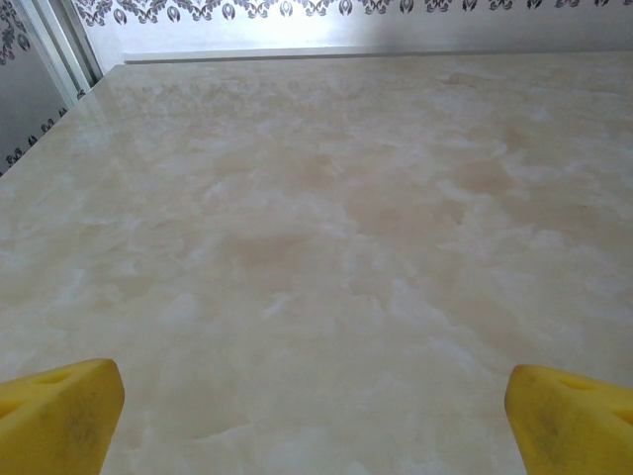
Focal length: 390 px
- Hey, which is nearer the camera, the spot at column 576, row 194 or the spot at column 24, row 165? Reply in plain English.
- The spot at column 576, row 194 is closest.
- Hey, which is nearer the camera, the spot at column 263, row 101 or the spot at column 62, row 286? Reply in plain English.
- The spot at column 62, row 286 is closest.
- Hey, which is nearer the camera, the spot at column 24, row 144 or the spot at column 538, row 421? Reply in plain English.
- The spot at column 538, row 421 is closest.
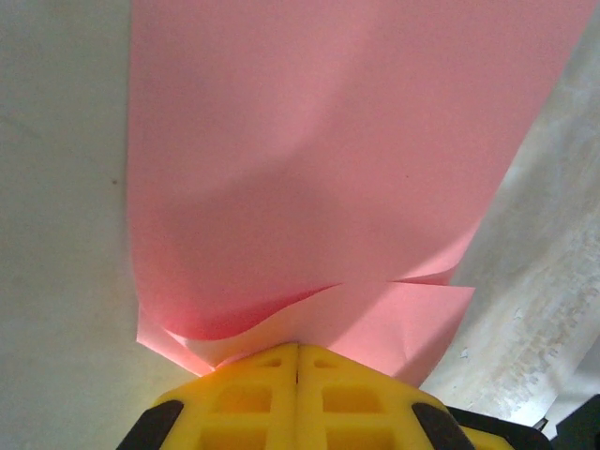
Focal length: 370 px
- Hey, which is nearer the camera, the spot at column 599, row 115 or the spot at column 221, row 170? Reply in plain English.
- The spot at column 221, row 170 is closest.
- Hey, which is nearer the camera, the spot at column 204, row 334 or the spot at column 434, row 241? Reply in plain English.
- The spot at column 204, row 334 is closest.
